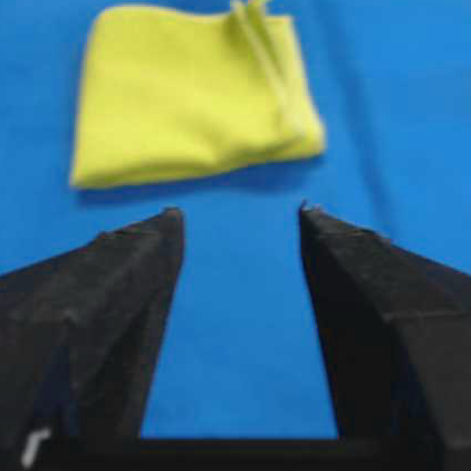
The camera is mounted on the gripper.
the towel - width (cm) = 15
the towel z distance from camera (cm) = 46
